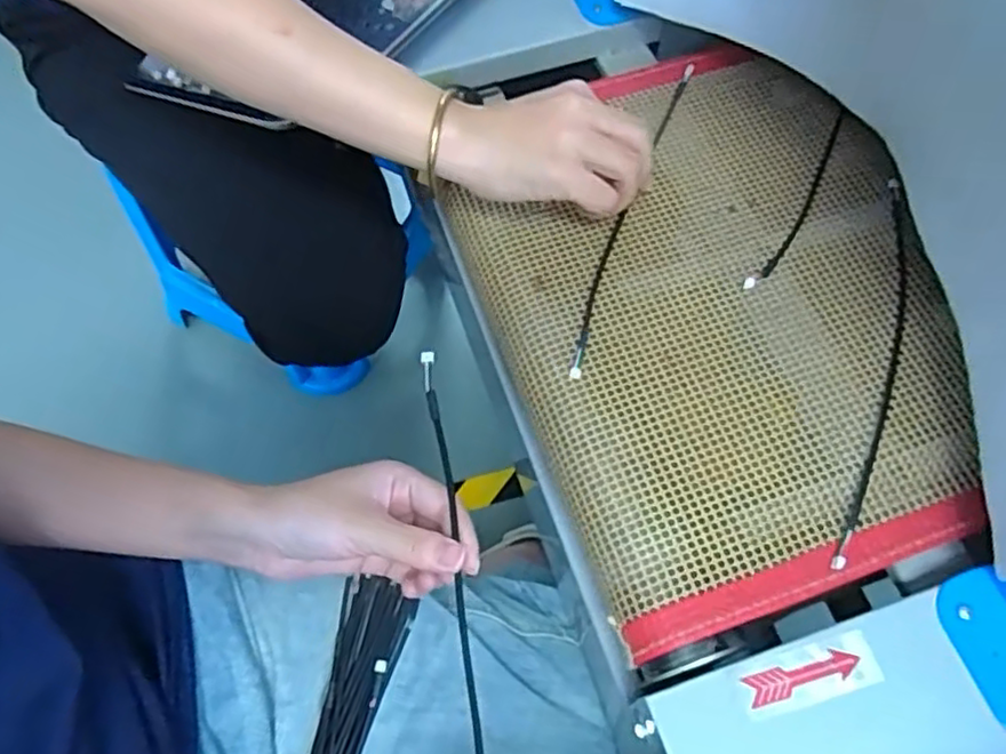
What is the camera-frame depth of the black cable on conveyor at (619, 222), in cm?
51.0
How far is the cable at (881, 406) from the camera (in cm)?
45.4
